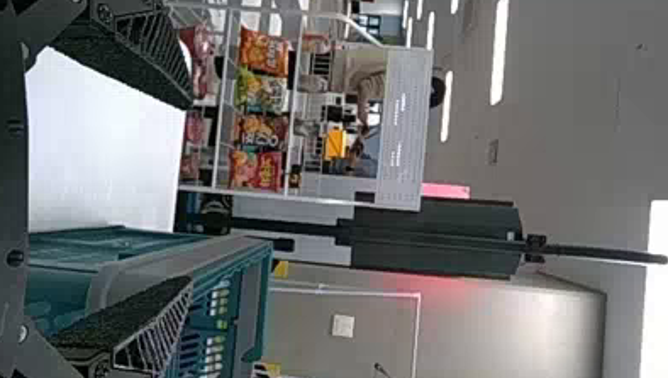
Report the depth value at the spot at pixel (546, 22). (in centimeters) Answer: 335.3 centimeters
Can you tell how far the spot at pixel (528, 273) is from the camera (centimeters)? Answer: 268.2 centimeters
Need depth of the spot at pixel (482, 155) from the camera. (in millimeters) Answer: 4331 millimeters
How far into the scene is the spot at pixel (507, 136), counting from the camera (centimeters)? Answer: 375.3 centimeters
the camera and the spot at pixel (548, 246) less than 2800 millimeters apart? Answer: Yes
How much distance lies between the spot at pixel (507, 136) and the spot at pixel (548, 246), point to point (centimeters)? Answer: 260.4 centimeters
